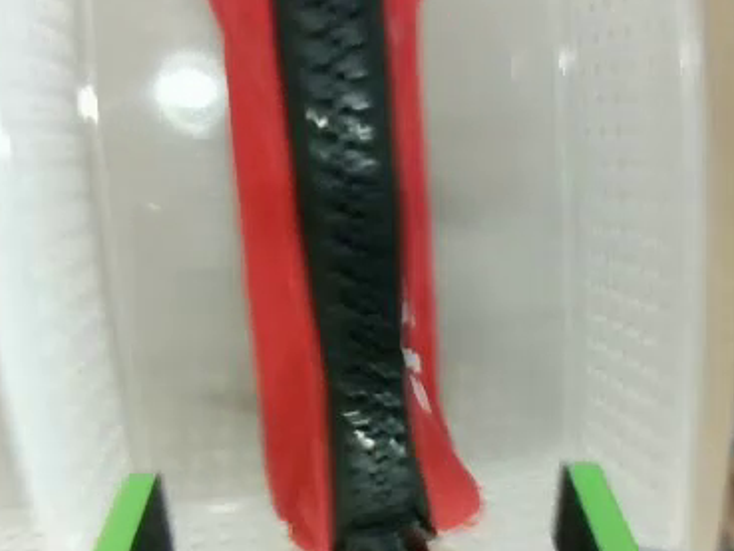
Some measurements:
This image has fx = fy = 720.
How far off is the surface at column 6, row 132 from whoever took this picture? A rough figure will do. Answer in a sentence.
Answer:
The distance between the lens and the surface at column 6, row 132 is 7 inches.
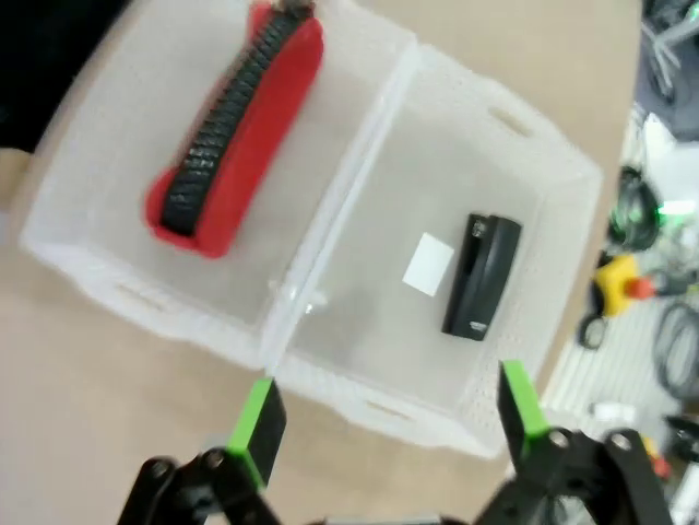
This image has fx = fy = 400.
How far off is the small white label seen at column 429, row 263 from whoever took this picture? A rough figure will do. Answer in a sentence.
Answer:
The distance between the lens and the small white label seen at column 429, row 263 is 15 inches.
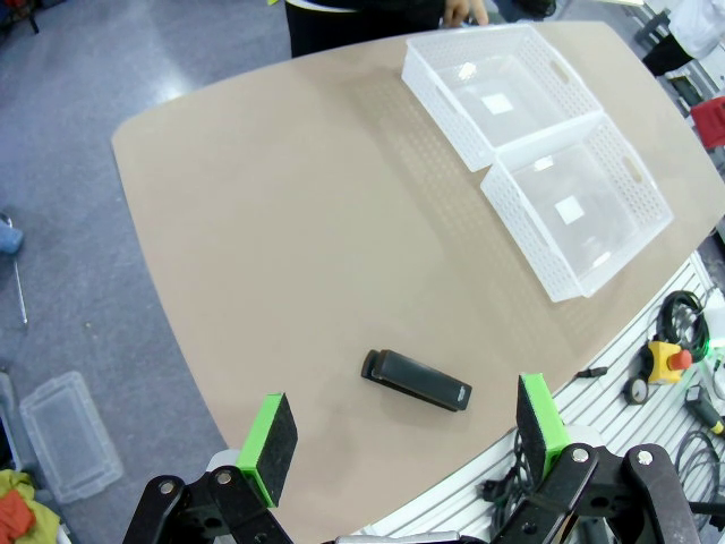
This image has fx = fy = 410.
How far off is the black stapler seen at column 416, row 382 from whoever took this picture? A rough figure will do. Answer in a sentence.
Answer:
The distance between the lens and the black stapler seen at column 416, row 382 is 16 inches.
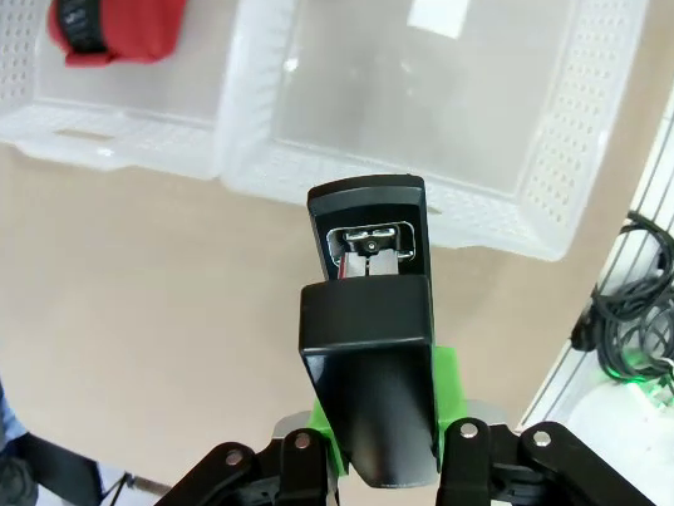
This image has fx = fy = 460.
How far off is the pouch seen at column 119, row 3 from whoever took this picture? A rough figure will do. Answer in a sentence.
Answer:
The distance between the lens and the pouch seen at column 119, row 3 is 8 inches.
